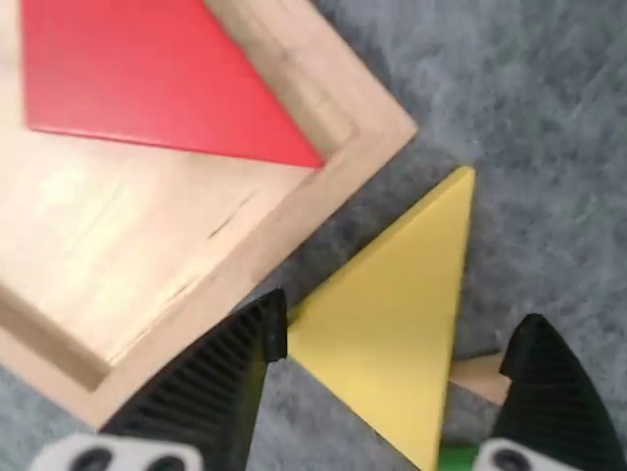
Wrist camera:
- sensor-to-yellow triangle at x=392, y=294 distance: 12 cm
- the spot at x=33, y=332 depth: 13 cm
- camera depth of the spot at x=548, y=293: 13 cm
